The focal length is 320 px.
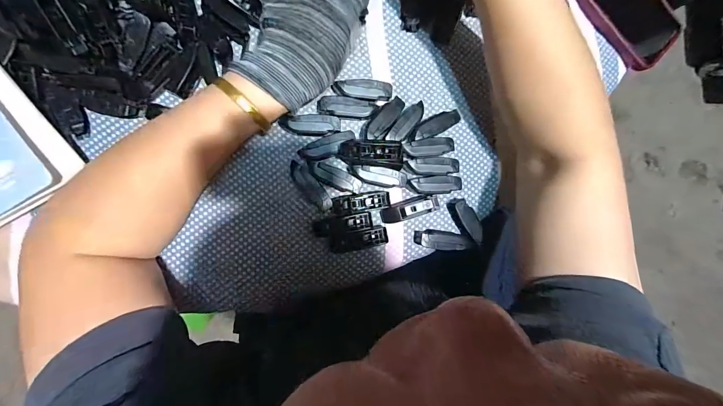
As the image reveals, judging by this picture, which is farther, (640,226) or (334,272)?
(640,226)

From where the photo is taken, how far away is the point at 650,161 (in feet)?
4.588

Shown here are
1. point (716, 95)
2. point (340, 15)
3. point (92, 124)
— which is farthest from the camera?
point (716, 95)

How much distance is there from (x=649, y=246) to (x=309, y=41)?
1.889m

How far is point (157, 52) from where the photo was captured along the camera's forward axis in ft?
0.882

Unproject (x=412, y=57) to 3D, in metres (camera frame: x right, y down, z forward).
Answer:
(0.052, -0.149, 0.323)

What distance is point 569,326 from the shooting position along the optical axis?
21.5 centimetres

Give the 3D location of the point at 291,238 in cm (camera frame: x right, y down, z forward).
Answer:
(-6.7, 3.4, 30.3)

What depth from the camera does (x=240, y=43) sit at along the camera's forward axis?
296 mm

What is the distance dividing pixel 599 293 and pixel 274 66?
0.933 ft

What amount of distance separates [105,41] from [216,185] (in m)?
0.138

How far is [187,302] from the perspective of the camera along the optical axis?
28.7 cm

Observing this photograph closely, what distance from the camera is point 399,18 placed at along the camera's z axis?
0.322 meters

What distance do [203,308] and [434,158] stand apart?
0.259 metres

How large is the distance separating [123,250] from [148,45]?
17.0 centimetres

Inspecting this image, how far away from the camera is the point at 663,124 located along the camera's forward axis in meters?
1.323

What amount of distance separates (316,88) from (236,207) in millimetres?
132

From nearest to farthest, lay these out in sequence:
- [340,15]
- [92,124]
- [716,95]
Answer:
[340,15], [92,124], [716,95]

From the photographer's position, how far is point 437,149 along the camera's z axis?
310 mm

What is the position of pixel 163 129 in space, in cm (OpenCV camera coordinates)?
(-14.9, -5.6, 23.8)

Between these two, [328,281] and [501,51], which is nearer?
[501,51]

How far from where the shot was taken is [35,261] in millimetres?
215

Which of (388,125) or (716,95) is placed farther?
(716,95)
